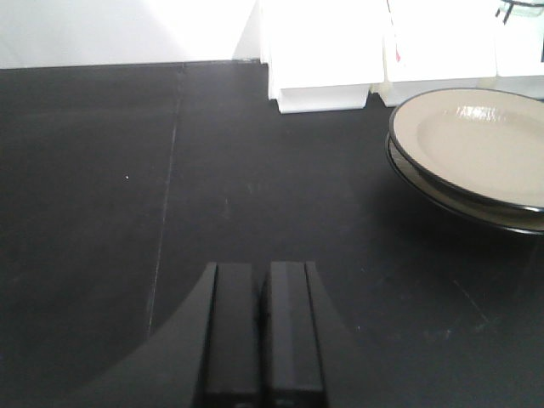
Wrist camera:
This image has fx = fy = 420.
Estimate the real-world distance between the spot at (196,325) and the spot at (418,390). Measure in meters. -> 0.28
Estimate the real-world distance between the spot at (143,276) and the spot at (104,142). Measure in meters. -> 0.25
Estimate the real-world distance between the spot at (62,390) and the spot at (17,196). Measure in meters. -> 0.26
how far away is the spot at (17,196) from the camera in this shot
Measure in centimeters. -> 49
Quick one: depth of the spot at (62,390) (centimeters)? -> 32
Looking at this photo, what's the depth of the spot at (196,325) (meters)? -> 0.09
